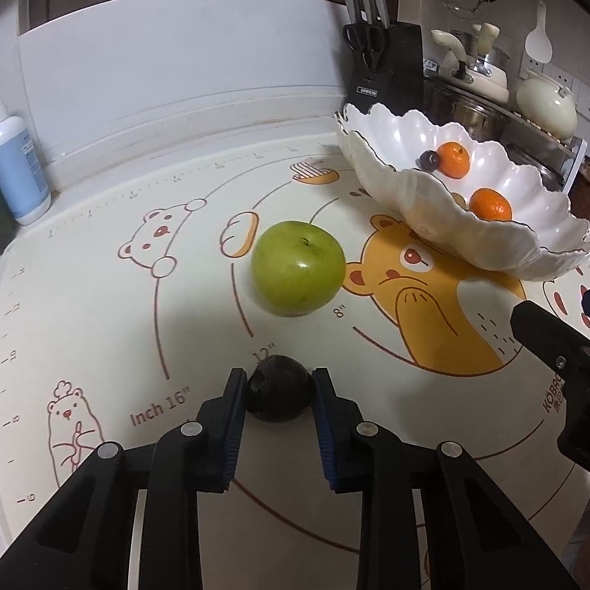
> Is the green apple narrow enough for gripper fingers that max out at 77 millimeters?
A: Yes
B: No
A
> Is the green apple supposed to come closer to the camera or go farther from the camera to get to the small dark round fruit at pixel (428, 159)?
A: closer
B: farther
B
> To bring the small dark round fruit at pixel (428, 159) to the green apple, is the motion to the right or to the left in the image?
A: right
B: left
B
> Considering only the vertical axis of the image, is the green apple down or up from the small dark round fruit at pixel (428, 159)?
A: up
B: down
B
